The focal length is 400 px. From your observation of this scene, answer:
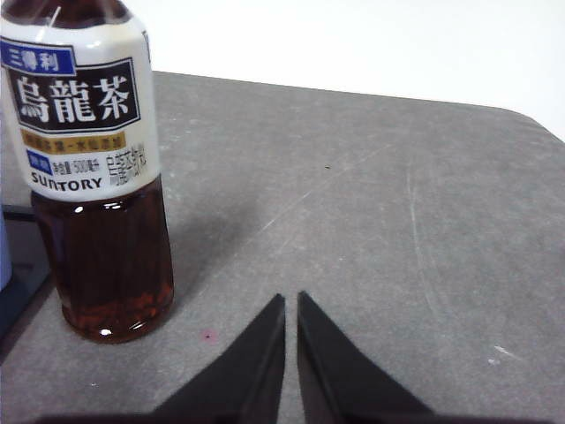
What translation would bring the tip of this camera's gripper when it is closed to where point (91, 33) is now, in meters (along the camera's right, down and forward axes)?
(-0.075, -0.096, 0.026)

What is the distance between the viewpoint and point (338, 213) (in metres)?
0.374

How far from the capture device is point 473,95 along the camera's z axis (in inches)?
26.54

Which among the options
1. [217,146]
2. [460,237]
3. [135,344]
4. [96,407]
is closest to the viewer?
[96,407]

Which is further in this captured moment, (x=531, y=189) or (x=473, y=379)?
(x=531, y=189)

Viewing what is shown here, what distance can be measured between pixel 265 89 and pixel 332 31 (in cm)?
13.7

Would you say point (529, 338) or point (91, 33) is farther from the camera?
point (529, 338)

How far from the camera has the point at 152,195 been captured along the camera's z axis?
0.202m

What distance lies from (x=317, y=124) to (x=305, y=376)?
47.8 centimetres

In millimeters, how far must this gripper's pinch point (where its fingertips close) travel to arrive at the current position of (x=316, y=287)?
171

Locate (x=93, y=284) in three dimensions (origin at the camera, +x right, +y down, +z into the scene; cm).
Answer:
(-10.3, 3.9, 21.0)

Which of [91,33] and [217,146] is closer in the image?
[91,33]

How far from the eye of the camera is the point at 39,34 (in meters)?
0.143

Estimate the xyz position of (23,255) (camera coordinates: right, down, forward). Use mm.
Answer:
(-185, 31, 278)

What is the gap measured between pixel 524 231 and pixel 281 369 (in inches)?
14.17

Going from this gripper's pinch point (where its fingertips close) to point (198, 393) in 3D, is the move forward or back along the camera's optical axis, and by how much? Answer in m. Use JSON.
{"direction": "back", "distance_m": 0.051}

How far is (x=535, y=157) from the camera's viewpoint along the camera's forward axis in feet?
1.776

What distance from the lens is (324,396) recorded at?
0.078m

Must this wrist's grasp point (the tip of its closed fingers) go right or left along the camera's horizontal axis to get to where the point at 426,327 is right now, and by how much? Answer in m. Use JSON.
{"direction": "right", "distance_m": 0.092}

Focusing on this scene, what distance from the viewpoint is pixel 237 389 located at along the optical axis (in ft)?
0.239

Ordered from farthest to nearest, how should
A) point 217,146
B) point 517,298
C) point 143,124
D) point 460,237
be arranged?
point 217,146
point 460,237
point 517,298
point 143,124

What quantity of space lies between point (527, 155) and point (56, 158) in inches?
22.34

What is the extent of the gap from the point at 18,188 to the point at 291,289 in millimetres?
254

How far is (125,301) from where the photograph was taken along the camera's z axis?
0.222 meters

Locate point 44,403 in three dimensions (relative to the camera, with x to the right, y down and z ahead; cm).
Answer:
(-12.4, 9.7, 20.1)

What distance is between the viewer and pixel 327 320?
101 millimetres

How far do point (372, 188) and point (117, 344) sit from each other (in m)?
0.284
